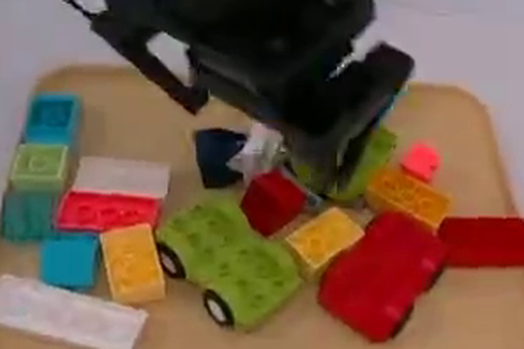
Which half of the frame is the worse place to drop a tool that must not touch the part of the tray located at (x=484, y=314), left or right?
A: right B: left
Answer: A
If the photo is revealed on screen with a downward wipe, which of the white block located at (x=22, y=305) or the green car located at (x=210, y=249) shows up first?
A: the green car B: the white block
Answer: A
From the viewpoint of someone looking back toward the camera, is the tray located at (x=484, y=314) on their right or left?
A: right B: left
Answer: B
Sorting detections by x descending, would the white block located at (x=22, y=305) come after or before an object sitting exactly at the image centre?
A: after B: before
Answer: A
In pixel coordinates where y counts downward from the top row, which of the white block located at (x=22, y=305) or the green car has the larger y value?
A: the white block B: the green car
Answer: A
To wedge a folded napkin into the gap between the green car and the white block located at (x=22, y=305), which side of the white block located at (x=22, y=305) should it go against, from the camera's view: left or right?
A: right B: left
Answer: A
